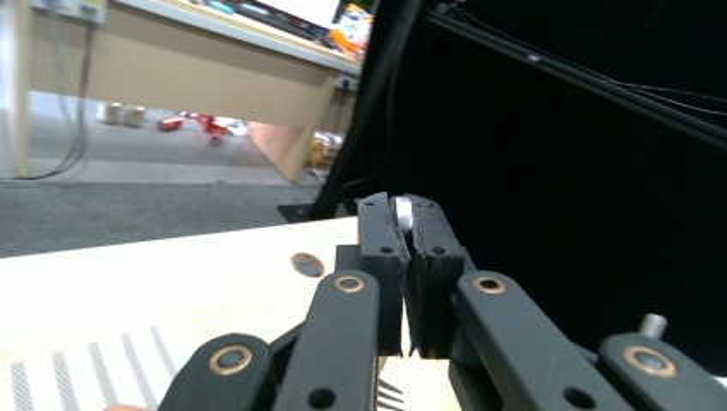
the depth at the surface at (x=264, y=79)? [feet] Answer in a sentence.
=> The camera is 5.4 feet from the surface at (x=264, y=79).
What's the camera depth reading for the surface at (x=294, y=88)? [feet] Tell me briefly.
=> Looks like 5.8 feet.
Compare the surface at (x=287, y=146) with the surface at (x=134, y=346): which one is closer to the camera? Answer in a sentence.
=> The surface at (x=134, y=346) is closest.
Of the surface at (x=294, y=24) and the surface at (x=712, y=286), which is a longer way from the camera? Answer in a sentence.
=> The surface at (x=294, y=24) is the more distant one.
Estimate depth: the surface at (x=659, y=225). [feet] Answer in a sentence.
=> I'd say 3.3 feet.
